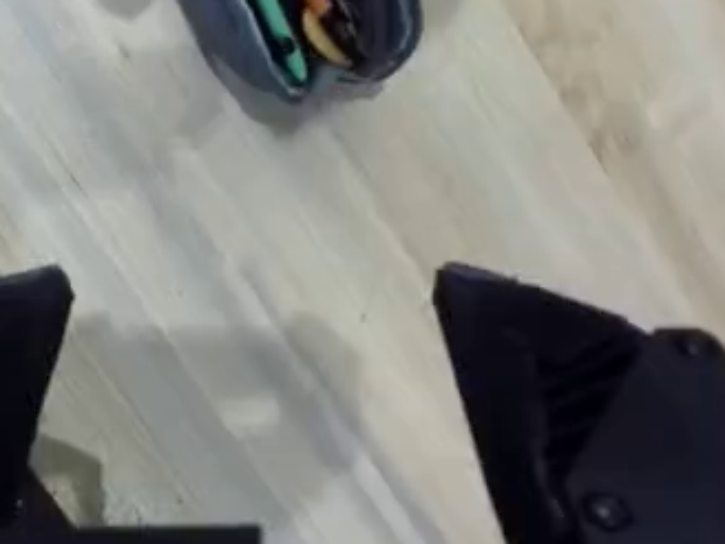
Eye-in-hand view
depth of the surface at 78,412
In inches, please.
16.8 inches
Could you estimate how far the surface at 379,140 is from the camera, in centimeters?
47.9 centimeters
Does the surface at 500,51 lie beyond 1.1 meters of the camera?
no
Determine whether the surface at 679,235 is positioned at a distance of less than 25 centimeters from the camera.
no
